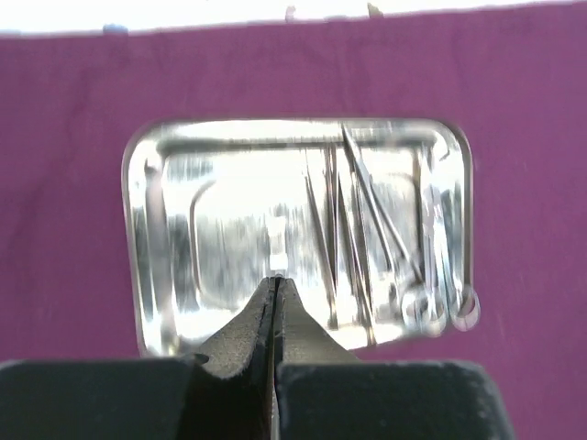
How far is point (437, 139) from where the picture was taken?
Answer: 26.8 cm
What depth does the camera see point (213, 107) at?
Answer: 22.8 cm
Find the depth of point (199, 38).
Answer: 22.3 cm
Quick one: point (261, 359) nearer the lens than point (359, 340)? (yes/no)
Answer: yes
camera to point (460, 266) distance pls
Answer: 28.3 cm
So how far is point (460, 266) from point (213, 107)?
Answer: 22.0 cm
Roughly how far is point (359, 340) from point (199, 38) in the actual scene?
Answer: 23.5 cm
please estimate depth for point (404, 134)
Answer: 26.2 cm
